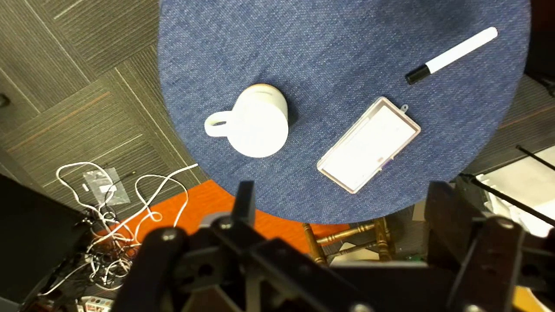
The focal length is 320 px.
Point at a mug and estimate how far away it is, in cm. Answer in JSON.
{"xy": [253, 125], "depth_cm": 44.7}
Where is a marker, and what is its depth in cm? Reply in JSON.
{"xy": [486, 35], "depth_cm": 47.8}
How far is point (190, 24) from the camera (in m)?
0.496
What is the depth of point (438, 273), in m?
0.093
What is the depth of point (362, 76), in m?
0.523
